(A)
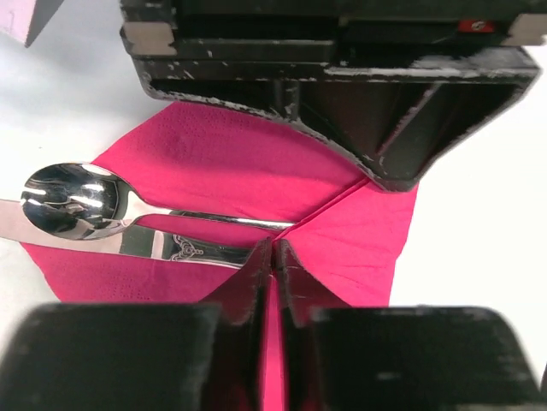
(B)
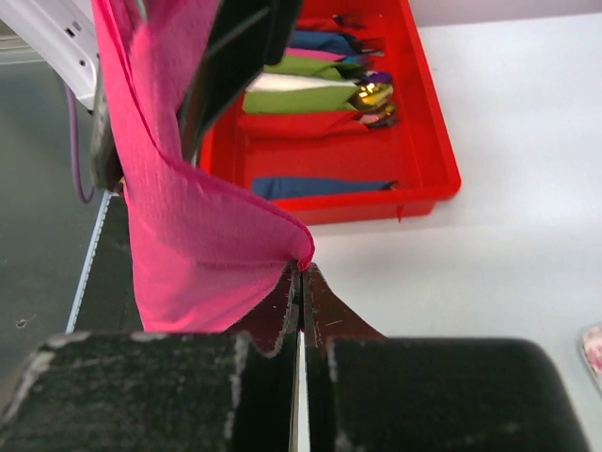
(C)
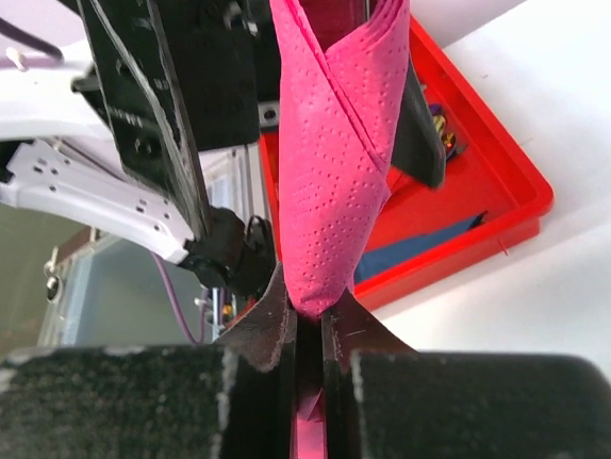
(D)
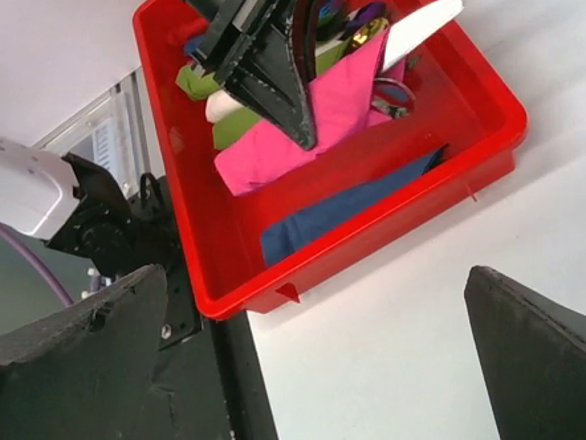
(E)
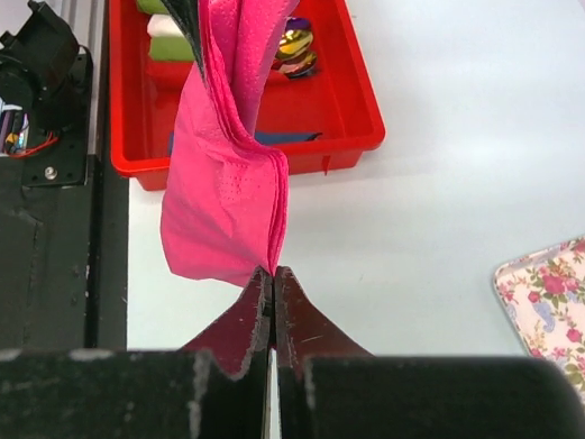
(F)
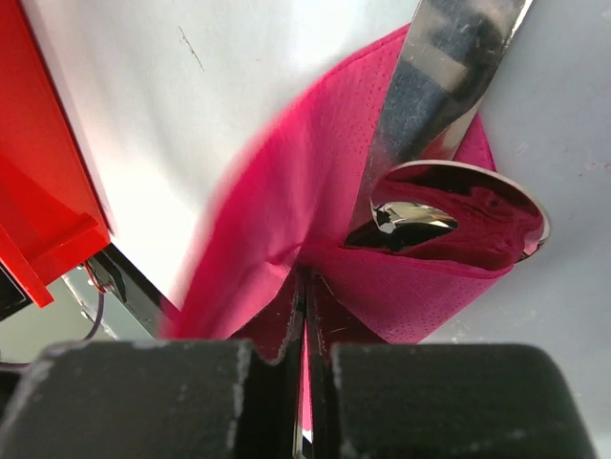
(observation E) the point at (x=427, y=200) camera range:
537 mm
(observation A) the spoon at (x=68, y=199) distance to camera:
154 mm
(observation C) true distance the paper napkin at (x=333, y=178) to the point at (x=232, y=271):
451 mm
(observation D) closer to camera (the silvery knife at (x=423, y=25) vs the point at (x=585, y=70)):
The silvery knife at (x=423, y=25)
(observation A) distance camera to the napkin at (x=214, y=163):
166 mm
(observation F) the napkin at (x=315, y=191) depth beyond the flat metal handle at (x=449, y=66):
50 mm
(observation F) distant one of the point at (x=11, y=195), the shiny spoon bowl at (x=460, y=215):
The point at (x=11, y=195)
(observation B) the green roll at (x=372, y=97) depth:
532 mm
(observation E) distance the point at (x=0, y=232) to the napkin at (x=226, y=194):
440 mm
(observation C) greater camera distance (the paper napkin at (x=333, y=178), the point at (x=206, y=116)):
The point at (x=206, y=116)
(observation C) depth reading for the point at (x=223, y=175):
799 mm
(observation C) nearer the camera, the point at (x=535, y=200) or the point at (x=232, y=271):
The point at (x=535, y=200)
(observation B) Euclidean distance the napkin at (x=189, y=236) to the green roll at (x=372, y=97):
483 mm
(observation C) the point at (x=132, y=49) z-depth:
137 mm
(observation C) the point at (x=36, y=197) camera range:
424 mm
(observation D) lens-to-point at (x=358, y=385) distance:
417 mm
